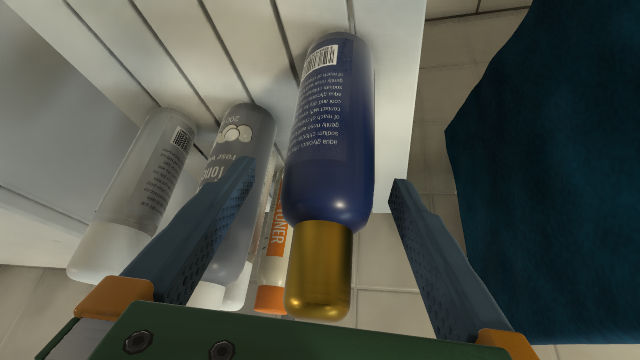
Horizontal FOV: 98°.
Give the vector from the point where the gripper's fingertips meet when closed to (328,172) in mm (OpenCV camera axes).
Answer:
(2, -4, -37)

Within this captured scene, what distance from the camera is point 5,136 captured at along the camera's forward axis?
306 mm

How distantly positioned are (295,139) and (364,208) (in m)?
0.052

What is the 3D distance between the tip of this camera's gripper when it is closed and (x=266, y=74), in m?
0.114

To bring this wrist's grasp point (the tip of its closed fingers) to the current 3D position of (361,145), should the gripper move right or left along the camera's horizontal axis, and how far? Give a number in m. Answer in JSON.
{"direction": "right", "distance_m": 0.019}

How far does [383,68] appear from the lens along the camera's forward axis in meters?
0.213

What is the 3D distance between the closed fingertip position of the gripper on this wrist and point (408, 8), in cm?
11.9

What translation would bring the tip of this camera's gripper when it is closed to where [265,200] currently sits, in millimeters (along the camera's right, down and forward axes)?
(-58, 21, 121)

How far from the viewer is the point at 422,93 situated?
0.756 meters

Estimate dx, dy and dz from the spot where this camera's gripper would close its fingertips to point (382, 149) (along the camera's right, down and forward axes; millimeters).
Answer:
(64, -32, 128)

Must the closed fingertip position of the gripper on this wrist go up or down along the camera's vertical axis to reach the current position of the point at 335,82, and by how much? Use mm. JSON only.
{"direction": "up", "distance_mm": 56}

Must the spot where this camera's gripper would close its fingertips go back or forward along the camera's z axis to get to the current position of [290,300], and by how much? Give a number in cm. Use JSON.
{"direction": "back", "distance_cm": 5.2}

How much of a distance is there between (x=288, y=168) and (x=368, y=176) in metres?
0.041

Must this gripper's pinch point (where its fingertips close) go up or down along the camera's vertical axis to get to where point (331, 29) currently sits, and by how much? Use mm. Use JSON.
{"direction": "up", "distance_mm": 102}

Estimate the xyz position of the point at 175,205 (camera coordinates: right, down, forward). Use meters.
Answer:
(-0.284, 0.050, 0.555)

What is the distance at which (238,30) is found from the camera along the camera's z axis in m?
0.198

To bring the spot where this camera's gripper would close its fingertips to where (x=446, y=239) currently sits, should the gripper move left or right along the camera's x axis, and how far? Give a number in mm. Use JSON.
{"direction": "right", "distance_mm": 49}

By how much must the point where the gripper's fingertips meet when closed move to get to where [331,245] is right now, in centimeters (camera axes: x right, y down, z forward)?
(0.3, 2.8, -4.5)

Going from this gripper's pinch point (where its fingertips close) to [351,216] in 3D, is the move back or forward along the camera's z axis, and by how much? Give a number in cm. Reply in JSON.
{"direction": "back", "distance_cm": 3.7}

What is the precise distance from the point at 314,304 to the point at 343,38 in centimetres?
15.8
